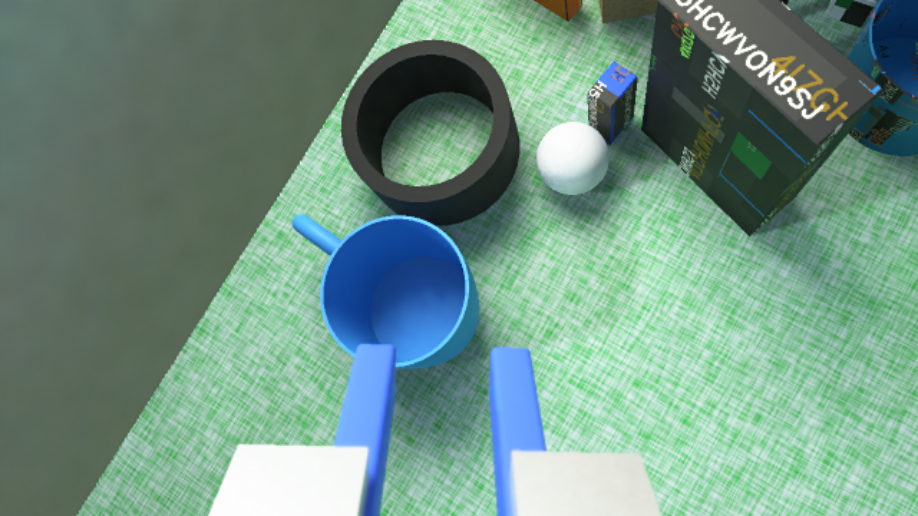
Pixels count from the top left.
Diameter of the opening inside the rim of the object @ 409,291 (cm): 7 centimeters
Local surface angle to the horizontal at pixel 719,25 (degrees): 0 deg
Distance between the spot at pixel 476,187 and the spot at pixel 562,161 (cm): 5 centimeters
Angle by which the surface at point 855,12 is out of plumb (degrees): 0 deg
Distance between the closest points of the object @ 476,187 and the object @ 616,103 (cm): 4 centimeters
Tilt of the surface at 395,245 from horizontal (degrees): 84 deg
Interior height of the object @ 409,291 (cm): 6 centimeters
